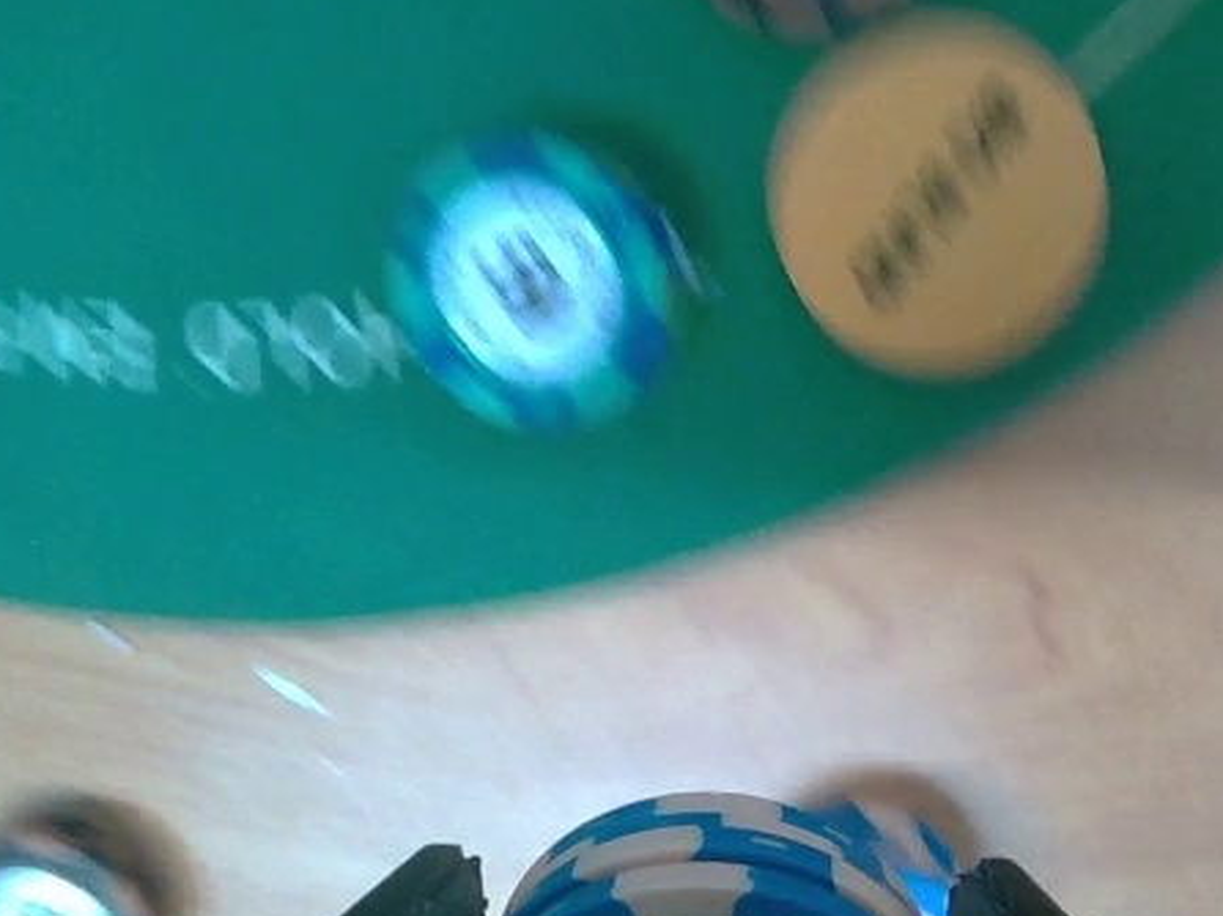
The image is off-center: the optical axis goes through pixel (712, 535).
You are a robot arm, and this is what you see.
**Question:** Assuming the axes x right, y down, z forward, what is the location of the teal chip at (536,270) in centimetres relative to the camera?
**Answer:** [-2.6, -3.9, 15.8]

